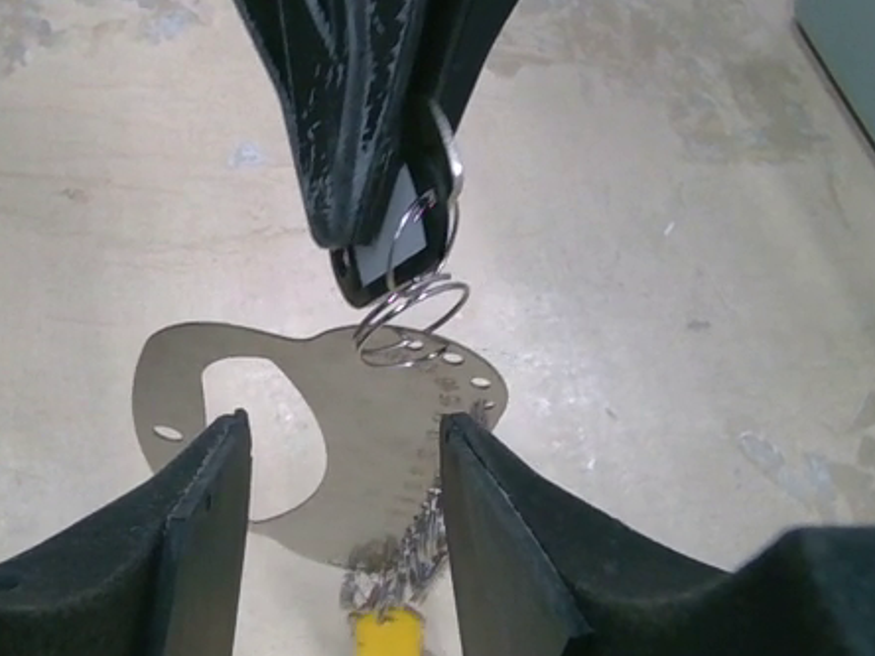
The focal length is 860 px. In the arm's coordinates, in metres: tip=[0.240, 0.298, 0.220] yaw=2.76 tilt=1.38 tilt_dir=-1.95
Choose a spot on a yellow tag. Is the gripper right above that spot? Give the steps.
Yellow tag: at (385, 633)
Where the gripper would land: (341, 614)
Offset right in the picture: about 0.015 m
Offset up in the picture: about -0.009 m
Picture right, in the arm's axes = (cos(yaw), sin(yaw)) = (cos(2.76), sin(2.76)) = (-0.928, 0.372)
Picture up, in the arm's axes = (-sin(yaw), cos(yaw)) = (-0.372, -0.928)
Move = offset right * picture right + offset up * picture up = 0.015 * (-0.928, 0.372) + (-0.009) * (-0.372, -0.928) = (-0.011, 0.014) m
New position = tip + move = (0.240, 0.298) + (-0.011, 0.014) = (0.229, 0.312) m
Distance to move = sqrt((-0.011)^2 + 0.014^2) = 0.018 m
Lined up (within 0.02 m)? 0.018 < 0.02, so yes
